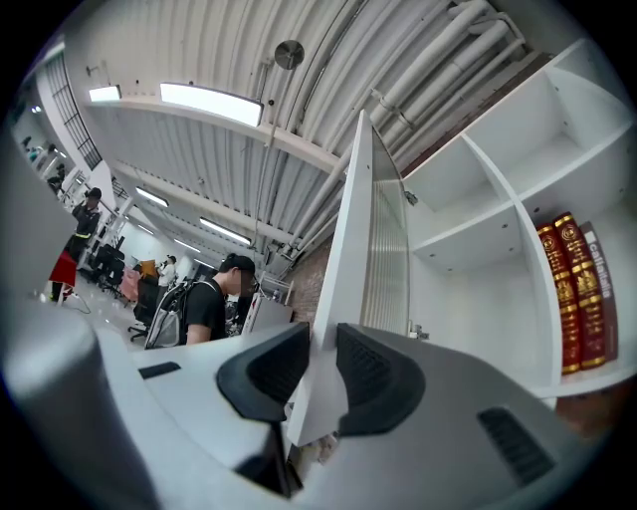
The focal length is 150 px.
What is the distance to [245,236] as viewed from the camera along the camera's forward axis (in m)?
3.150

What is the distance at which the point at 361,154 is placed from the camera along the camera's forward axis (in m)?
0.196

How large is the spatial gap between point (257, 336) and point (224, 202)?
342.5cm

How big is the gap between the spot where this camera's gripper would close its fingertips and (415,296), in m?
0.313

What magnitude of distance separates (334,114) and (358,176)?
4.899 ft

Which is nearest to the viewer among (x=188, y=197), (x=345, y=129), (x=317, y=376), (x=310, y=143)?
(x=317, y=376)

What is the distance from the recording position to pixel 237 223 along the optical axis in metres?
2.949

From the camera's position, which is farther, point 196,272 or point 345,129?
point 196,272

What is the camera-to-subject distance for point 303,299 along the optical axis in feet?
7.020

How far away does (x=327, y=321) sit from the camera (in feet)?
0.362

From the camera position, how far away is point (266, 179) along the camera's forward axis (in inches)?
77.56

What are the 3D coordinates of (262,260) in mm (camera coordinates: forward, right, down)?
(4169, -1726, 246)

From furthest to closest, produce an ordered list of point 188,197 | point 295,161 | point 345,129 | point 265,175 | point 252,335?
point 188,197 → point 265,175 → point 295,161 → point 345,129 → point 252,335

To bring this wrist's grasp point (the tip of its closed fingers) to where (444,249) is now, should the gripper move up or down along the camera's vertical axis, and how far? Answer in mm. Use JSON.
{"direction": "up", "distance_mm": 59}

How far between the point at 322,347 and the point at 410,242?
1.231 feet

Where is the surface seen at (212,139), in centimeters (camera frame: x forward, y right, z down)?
(145.3, -145.0, -148.4)

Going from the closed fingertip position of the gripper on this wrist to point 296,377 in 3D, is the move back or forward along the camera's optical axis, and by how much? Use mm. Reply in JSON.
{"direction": "back", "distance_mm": 21}

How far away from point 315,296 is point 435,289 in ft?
5.002

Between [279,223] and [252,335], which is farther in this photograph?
[279,223]

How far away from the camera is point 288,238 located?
3.191 meters

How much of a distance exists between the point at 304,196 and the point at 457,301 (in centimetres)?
214.2

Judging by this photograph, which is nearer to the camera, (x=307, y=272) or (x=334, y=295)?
(x=334, y=295)

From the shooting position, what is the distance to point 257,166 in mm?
1804

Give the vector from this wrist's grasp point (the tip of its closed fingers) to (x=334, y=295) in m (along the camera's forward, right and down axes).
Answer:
(0.011, 0.017, -0.018)

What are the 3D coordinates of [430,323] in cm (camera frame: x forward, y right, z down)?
(31.0, 27.3, 18.0)

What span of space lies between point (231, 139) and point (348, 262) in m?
2.250

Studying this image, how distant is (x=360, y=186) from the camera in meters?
0.165
